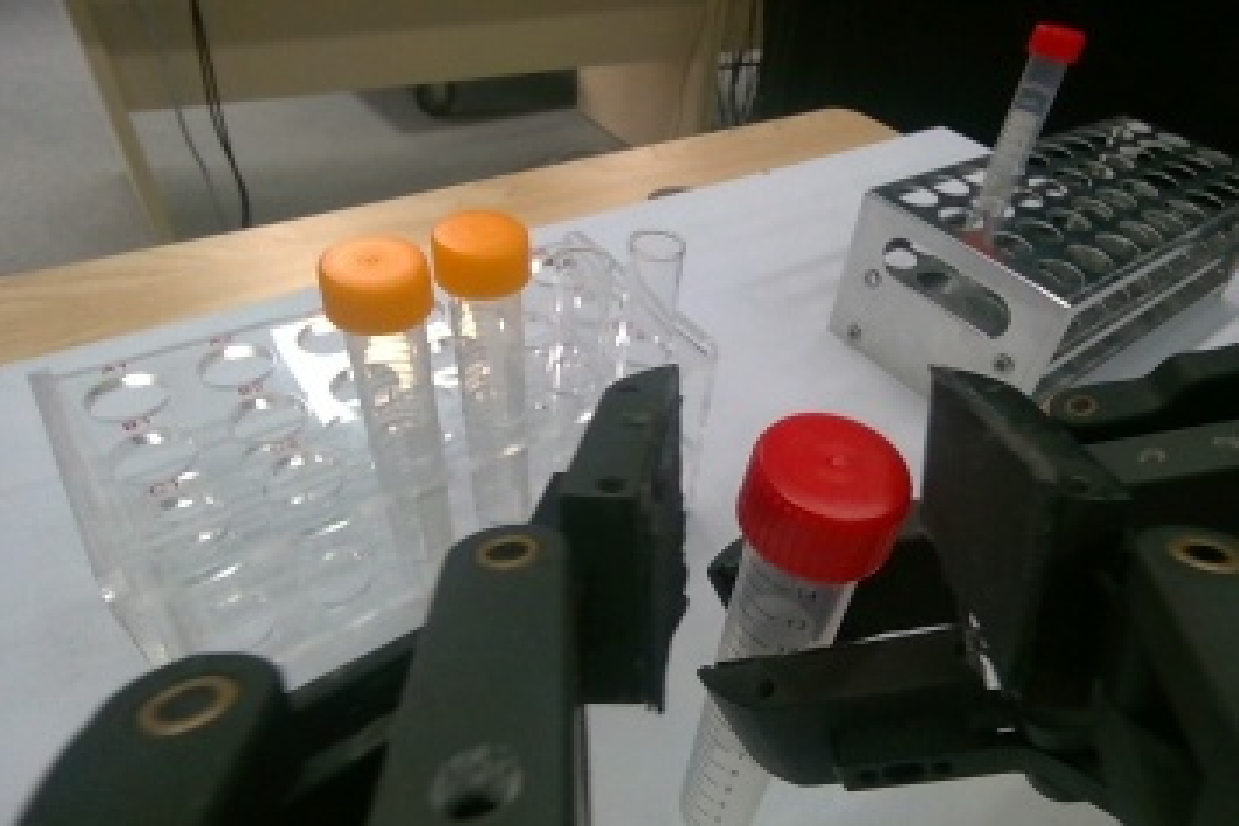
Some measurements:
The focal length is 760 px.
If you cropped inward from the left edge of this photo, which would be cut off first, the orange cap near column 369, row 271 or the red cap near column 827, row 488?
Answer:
the orange cap
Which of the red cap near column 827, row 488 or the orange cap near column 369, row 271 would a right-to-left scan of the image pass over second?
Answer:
the orange cap
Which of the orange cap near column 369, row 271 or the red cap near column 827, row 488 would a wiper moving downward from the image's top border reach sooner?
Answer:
the orange cap
